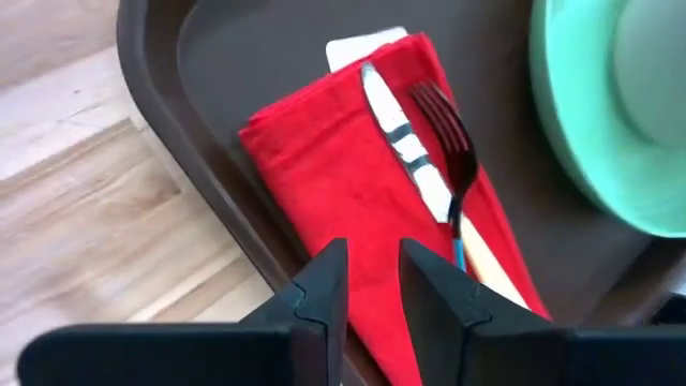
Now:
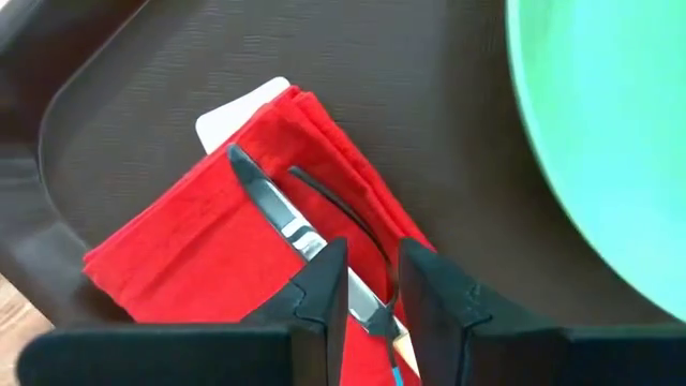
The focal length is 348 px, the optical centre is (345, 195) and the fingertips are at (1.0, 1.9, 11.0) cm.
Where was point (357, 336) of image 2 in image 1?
[426, 221]
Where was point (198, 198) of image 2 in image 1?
[335, 98]
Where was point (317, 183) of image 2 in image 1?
[421, 104]
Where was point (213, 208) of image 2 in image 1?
[343, 108]
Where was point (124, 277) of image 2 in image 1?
[281, 142]
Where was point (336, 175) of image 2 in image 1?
[435, 98]
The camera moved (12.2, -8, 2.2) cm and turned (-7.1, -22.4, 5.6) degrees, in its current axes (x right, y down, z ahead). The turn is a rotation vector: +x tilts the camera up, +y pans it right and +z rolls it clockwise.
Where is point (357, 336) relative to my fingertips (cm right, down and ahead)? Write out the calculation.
In image 1: (426, 221)
Lens distortion: small
Without the rotation = (426, 221) rotated by (7.1, 22.4, -5.6) degrees = (594, 161)
Parallax in x = 594 - 357 = 237 px
Pixels from centre = 594 - 345 = 249 px
Depth = (focal length * move right - pixels from centre * move ahead) / parallax = (348 * 12.2 - 249 * 2.2) / 237 = (4245.6 - 547.8) / 237 = 3697.8 / 237 = 15.6 cm
Right of the camera = (x - centre x) * depth / focal length = (357 - 345) * 15.6 / 348 = 0.5 cm
Down from the camera = (y - centre y) * depth / focal length = (336 - 195) * 15.6 / 348 = 6.3 cm
From the fingertips = (right, down, depth) - fingertips = (0.5, 6.3, 15.6) - (1.0, 1.9, 11.0) = (-0.5, 4.4, 4.6) cm
Would closing now pinch that exact spot? no
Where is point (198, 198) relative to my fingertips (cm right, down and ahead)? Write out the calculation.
In image 1: (335, 98)
Lens distortion: small
Without the rotation = (335, 98) rotated by (7.1, 22.4, -5.6) degrees = (466, 36)
Parallax in x = 466 - 198 = 268 px
Pixels from centre = 466 - 345 = 121 px
Depth = (focal length * move right - pixels from centre * move ahead) / parallax = (348 * 12.2 - 121 * 2.2) / 268 = (4245.6 - 266.2) / 268 = 3979.4 / 268 = 14.8 cm
Right of the camera = (x - centre x) * depth / focal length = (198 - 345) * 14.8 / 348 = -6.3 cm
Down from the camera = (y - centre y) * depth / focal length = (198 - 195) * 14.8 / 348 = 0.1 cm
From the fingertips = (right, down, depth) - fingertips = (-6.3, 0.1, 14.8) - (1.0, 1.9, 11.0) = (-7.3, -1.8, 3.8) cm
Would closing now pinch that exact spot? no
